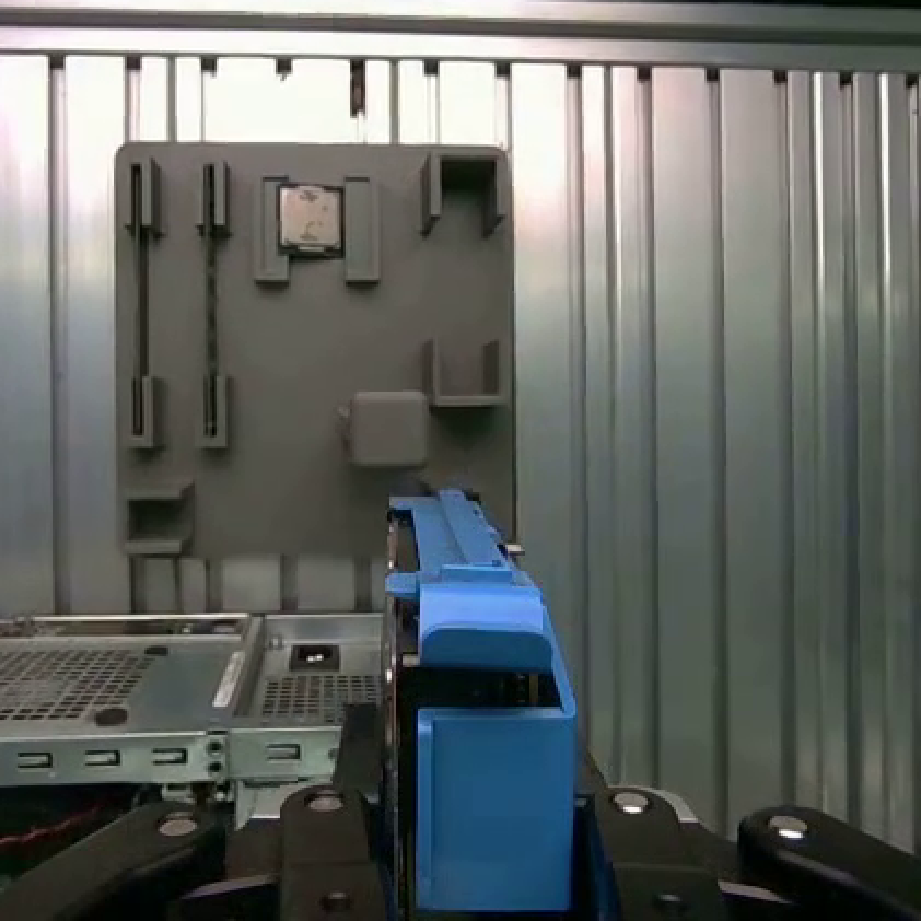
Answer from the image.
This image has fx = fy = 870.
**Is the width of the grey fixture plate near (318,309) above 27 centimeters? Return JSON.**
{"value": false}

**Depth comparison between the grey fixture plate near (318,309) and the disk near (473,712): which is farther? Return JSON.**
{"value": "grey fixture plate"}

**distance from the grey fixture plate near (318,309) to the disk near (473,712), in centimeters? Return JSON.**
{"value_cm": 36.2}

